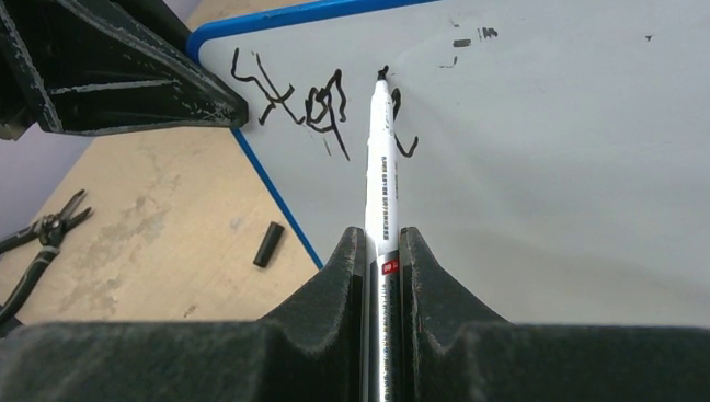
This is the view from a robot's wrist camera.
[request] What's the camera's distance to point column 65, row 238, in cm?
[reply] 58 centimeters
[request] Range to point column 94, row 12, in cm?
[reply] 19 centimeters
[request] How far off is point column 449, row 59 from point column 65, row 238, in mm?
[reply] 564 millimeters
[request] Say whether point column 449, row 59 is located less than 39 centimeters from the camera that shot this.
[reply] yes
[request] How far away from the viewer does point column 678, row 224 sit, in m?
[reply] 0.18 meters
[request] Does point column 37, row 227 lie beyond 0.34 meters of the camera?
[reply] yes
